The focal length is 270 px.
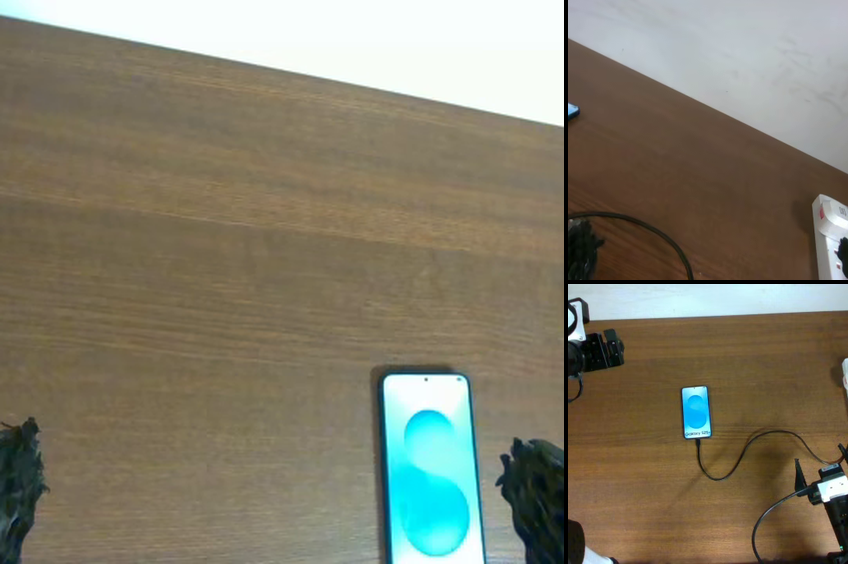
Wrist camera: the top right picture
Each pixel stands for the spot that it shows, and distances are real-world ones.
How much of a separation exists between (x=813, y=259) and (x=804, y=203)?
0.116m

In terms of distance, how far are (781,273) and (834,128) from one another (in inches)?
15.17

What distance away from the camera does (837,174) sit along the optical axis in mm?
594

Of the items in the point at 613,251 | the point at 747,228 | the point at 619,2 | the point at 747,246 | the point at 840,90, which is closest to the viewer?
the point at 613,251

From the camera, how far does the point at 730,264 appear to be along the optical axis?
0.296 metres

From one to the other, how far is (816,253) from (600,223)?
0.280m

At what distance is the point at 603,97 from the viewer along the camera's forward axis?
49.3 centimetres

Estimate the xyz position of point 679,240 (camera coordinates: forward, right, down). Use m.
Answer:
(0.299, -0.032, 0.111)

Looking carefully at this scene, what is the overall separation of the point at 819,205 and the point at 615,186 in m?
0.286

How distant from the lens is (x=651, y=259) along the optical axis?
0.269 m

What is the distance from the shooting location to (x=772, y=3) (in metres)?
0.512

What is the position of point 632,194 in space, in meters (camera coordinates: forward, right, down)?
(0.330, -0.091, 0.066)

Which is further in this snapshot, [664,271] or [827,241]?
[827,241]

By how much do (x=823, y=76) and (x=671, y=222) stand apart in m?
0.433

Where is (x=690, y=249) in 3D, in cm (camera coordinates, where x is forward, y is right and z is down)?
(29.5, -1.9, 12.0)

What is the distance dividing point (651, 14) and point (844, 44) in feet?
1.346

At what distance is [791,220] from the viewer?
0.398 m

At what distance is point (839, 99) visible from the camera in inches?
21.88

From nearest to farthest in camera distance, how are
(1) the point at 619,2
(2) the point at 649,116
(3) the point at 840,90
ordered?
1. (2) the point at 649,116
2. (3) the point at 840,90
3. (1) the point at 619,2

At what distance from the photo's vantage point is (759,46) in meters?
0.553

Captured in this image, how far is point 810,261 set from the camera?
1.121 feet

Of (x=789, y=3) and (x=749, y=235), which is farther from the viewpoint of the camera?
(x=789, y=3)

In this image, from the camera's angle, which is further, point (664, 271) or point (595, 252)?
point (664, 271)
